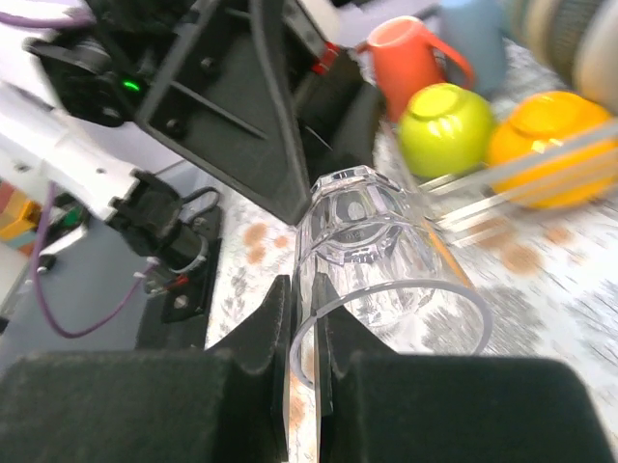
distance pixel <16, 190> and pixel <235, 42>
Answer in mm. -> 2635 mm
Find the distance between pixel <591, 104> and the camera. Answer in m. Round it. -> 0.30 m
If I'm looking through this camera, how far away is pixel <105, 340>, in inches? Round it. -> 21 in
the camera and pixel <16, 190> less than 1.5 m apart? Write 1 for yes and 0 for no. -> 0
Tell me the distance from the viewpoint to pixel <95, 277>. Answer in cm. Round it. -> 67 cm
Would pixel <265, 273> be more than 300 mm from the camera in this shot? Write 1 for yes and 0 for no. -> 1
